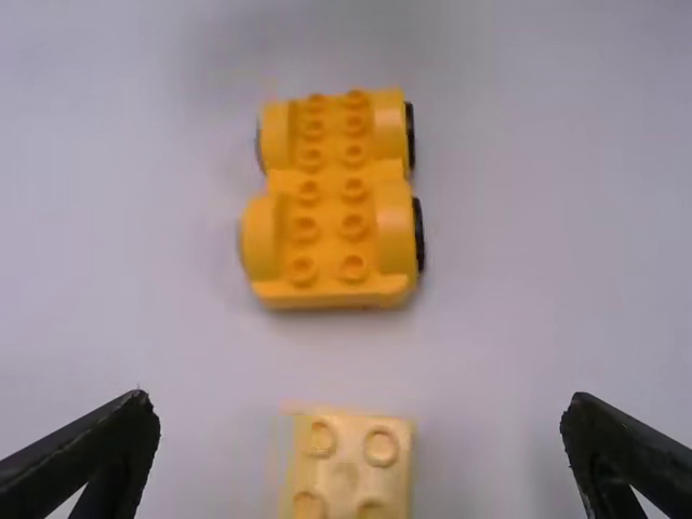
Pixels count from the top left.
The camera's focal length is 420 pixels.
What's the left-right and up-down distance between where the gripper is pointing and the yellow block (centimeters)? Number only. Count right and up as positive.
-0.2, -1.9
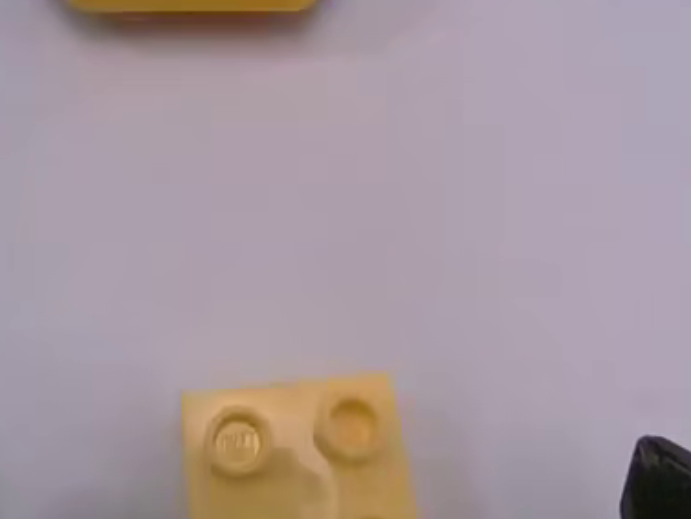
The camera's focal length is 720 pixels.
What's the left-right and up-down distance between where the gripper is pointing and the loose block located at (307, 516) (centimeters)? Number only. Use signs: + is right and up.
+0.4, -0.6
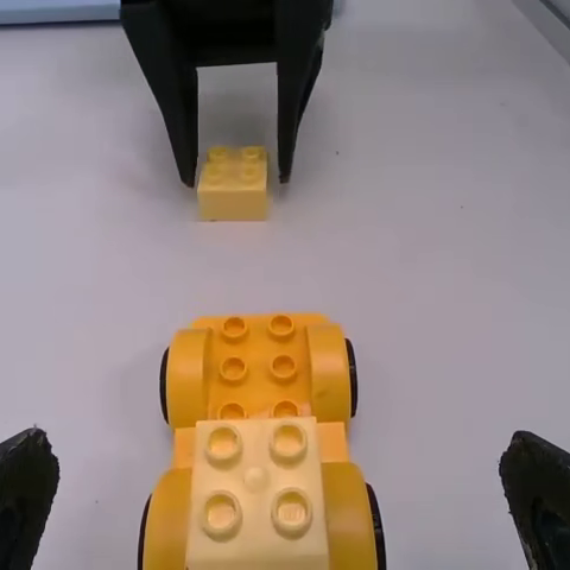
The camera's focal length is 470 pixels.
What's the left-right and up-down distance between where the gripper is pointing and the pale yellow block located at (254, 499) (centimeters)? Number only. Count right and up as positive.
-0.5, -2.0
